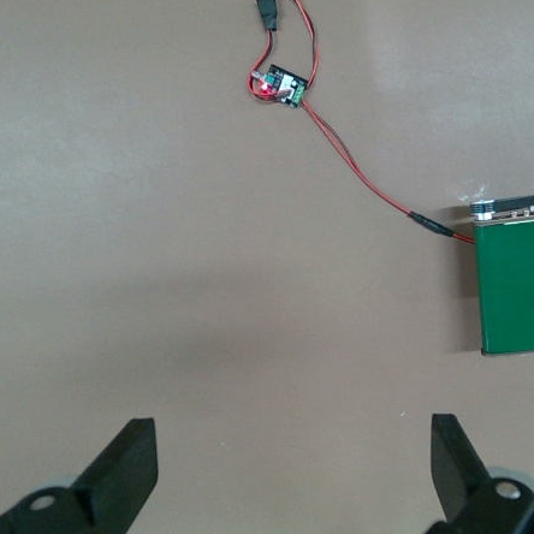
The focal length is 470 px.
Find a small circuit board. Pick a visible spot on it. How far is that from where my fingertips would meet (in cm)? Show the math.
Where the fingertips would meet: at (296, 426), depth ~ 16.4 cm
Small circuit board: at (289, 88), depth ~ 55.0 cm
Ahead = object depth - fingertip depth = 55.0 - 16.4 = 38.6 cm
Right of the fingertips ~ -3.3 cm
Down from the fingertips ~ -25.4 cm
Total distance = sqrt(ahead**2 + right**2 + down**2) = sqrt(38.6**2 + (-3.3)**2 + (-25.4)**2) = 46.3 cm
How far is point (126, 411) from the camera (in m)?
0.634
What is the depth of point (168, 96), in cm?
56.5
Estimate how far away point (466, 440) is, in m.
0.129
